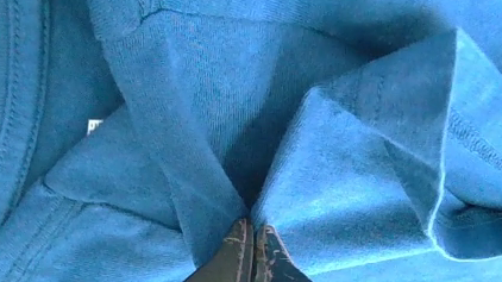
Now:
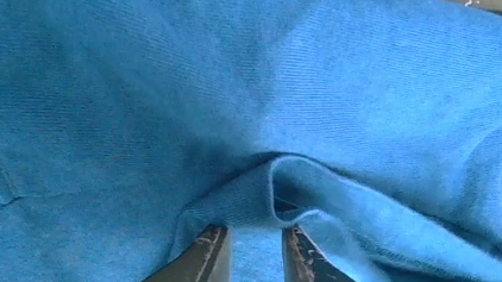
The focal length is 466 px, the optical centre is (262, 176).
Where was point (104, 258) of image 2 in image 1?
[210, 101]
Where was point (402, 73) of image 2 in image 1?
out of view
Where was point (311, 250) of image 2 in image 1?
on the gripper
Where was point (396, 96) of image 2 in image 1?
out of view
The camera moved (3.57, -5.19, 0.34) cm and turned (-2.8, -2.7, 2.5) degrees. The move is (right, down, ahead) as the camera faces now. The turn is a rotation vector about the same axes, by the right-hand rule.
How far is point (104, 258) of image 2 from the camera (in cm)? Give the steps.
In image 1: (210, 101)
Lens distortion: small
Without the rotation = (210, 101) rotated by (2.8, 2.7, -2.5) degrees = (228, 80)
Shift in y = 80 - 258 = -178 px
Pixels from centre = 80 - 176 = -96 px
Depth = (focal length × move down - pixels from centre × move ahead) / shift = (466 × (-5.19) - (-96) × 0.34) / (-178) = (-2418.54 - (-32.64)) / (-178) = -2385.9 / (-178) = 13.4 cm
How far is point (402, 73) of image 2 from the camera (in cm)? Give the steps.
In image 1: out of view, so can't triangulate
Estimated depth ≈ 13.4 cm
